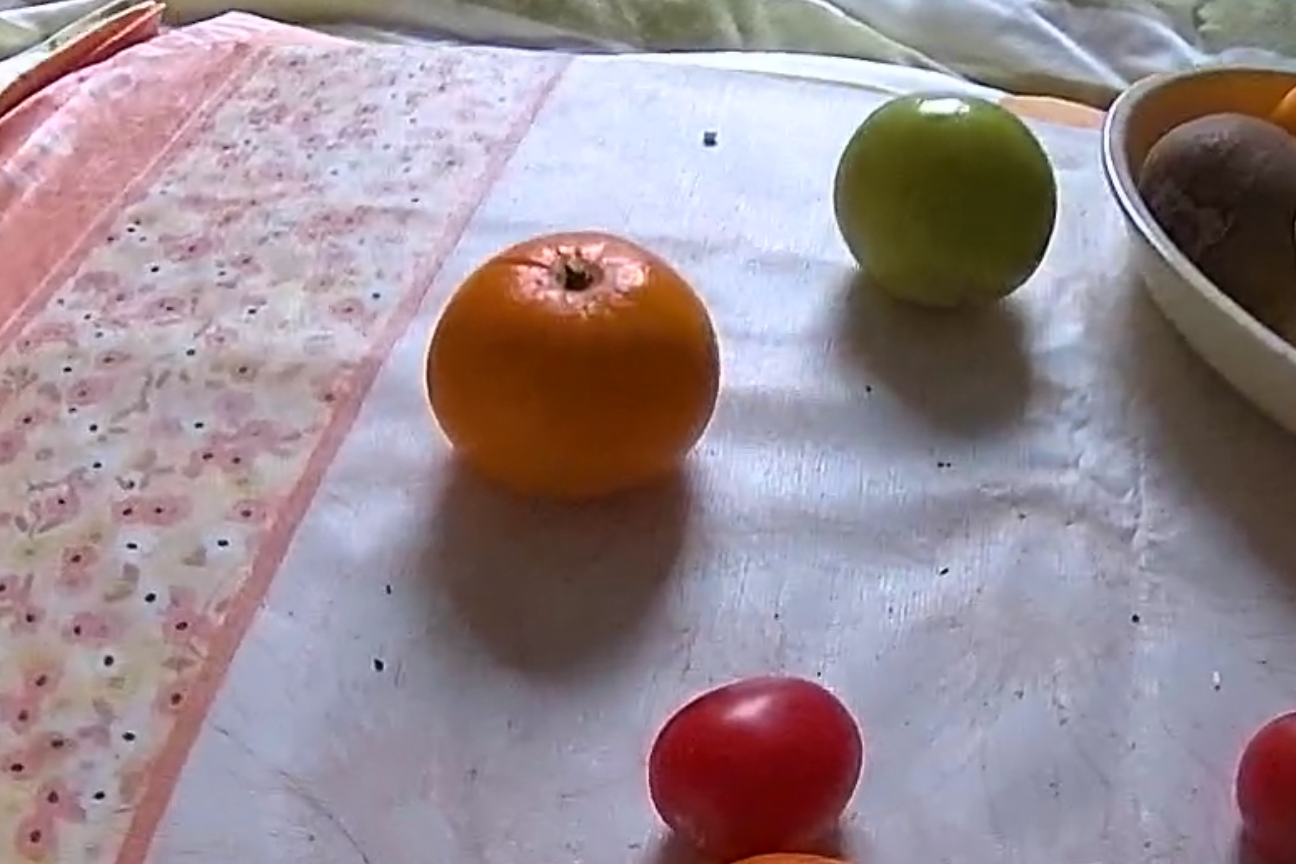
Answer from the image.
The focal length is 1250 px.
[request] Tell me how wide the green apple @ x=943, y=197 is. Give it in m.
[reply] 0.056 m.
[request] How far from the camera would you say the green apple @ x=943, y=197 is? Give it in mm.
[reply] 282 mm.
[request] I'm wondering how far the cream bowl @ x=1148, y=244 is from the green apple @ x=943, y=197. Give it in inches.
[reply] 2.0 in.
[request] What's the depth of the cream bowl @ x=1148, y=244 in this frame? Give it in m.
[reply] 0.283 m.
